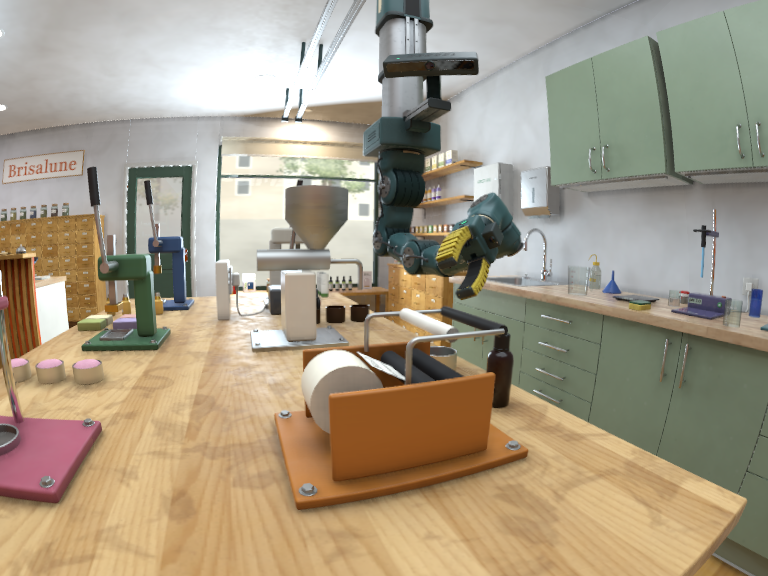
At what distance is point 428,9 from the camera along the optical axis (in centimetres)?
96.6

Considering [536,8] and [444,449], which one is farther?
[536,8]

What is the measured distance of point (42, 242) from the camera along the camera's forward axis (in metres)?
3.25

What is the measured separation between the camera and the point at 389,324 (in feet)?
3.69

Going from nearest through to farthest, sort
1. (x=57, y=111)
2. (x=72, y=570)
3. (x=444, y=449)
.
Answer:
1. (x=72, y=570)
2. (x=444, y=449)
3. (x=57, y=111)

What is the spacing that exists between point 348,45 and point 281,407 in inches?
116.19

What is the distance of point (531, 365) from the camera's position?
6.586ft

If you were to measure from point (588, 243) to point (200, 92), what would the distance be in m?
3.79

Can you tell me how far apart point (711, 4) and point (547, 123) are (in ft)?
4.95

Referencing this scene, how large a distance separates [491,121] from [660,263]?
2014 millimetres

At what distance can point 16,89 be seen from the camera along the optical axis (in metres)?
2.15

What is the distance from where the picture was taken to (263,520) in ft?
0.94

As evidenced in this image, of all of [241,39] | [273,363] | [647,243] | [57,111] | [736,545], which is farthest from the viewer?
[57,111]

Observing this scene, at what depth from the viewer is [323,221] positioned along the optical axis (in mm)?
835

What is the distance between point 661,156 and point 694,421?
3.796 feet

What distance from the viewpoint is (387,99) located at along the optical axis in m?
1.00

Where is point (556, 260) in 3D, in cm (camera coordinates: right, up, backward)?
(121.3, 19.3, -254.6)

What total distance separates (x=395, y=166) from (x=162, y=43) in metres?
2.61

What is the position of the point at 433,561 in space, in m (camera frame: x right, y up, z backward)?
(0.038, -0.210, -0.246)

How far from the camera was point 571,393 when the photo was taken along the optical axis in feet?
5.62

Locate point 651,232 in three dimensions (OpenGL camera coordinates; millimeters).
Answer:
(1488, 309, -1794)

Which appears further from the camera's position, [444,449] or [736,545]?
[736,545]

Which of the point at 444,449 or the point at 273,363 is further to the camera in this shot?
the point at 273,363
